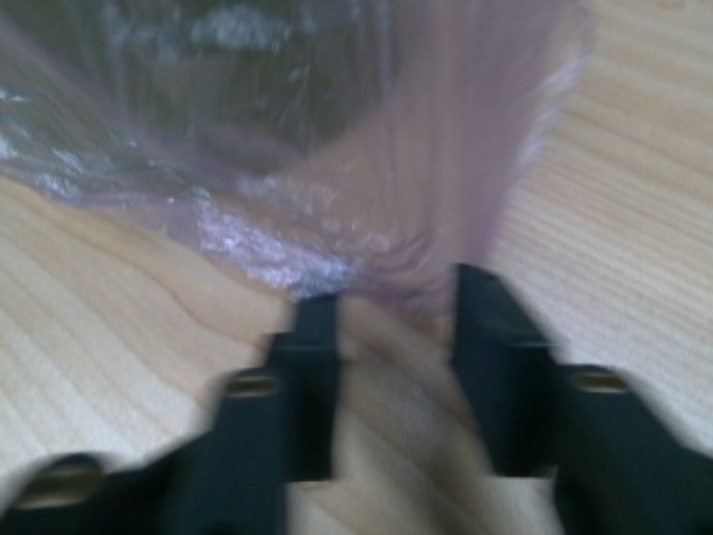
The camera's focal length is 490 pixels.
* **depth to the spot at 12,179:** 6.0 inches
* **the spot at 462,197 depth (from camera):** 4.7 inches
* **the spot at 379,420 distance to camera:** 4.1 inches
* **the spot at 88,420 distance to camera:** 4.3 inches
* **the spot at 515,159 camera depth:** 5.2 inches
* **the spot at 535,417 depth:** 2.8 inches
